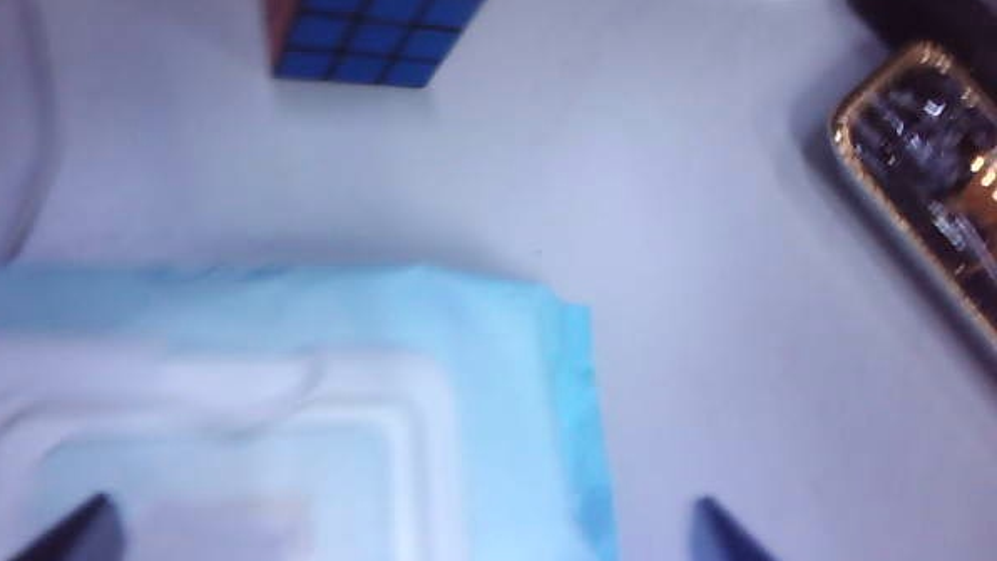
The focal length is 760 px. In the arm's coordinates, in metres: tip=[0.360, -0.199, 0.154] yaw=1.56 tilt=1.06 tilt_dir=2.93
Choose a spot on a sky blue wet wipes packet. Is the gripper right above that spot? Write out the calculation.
Sky blue wet wipes packet: at (261, 468)
Where the gripper would land: (293, 558)
Offset right in the picture: about -0.010 m
Offset up in the picture: about 0.017 m
Picture right, in the arm's axes = (cos(yaw), sin(yaw)) = (cos(1.56), sin(1.56)) = (0.011, 1.000)
Picture up, in the arm's axes = (-sin(yaw), cos(yaw)) = (-1.000, 0.011)
Move = offset right * picture right + offset up * picture up = -0.010 * (0.011, 1.000) + 0.017 * (-1.000, 0.011) = (-0.017, -0.010) m
Target = tip + move = (0.360, -0.199) + (-0.017, -0.010) = (0.343, -0.209) m
Length of the move = sqrt((-0.017)^2 + (-0.010)^2) = 0.01972 m
Lined up (within 0.02 m)? 0.01972 < 0.02, so yes
